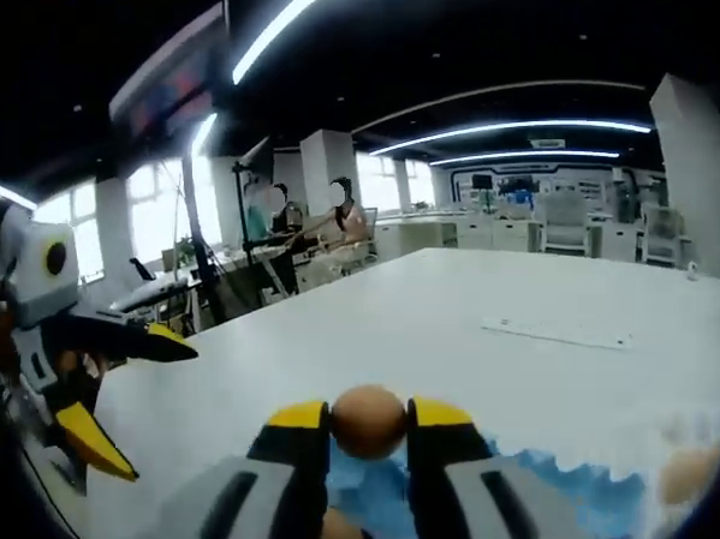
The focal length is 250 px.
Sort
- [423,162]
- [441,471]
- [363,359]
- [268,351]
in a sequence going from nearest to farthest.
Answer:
1. [441,471]
2. [363,359]
3. [268,351]
4. [423,162]

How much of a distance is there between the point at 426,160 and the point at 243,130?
439.7cm

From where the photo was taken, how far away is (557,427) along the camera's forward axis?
13.3 centimetres

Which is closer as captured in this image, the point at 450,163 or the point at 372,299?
the point at 372,299

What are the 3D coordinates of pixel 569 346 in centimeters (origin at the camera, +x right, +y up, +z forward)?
(27.4, -9.7, 23.5)

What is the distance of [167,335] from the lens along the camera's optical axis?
141mm

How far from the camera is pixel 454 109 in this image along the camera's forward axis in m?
3.514

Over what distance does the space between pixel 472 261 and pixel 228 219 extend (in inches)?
174.05

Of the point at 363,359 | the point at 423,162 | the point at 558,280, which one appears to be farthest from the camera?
the point at 423,162

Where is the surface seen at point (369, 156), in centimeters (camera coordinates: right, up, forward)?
(20.7, 263.9, 547.0)

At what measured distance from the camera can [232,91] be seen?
2281 millimetres

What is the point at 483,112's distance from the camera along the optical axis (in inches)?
135.38

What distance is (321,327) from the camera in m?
0.429

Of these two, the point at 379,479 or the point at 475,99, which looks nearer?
the point at 379,479

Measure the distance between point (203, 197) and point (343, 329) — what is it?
14.778ft

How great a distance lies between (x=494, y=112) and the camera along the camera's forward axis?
3.377 meters

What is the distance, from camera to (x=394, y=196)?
589.7cm

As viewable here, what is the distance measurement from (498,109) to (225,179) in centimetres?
502.3

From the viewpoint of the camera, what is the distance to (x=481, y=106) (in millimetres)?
3239

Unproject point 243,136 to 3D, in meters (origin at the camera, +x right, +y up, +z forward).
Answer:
(-2.055, 2.370, 3.659)

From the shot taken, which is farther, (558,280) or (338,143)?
(338,143)

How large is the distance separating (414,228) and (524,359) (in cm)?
304.8

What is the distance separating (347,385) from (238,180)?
5.761 feet
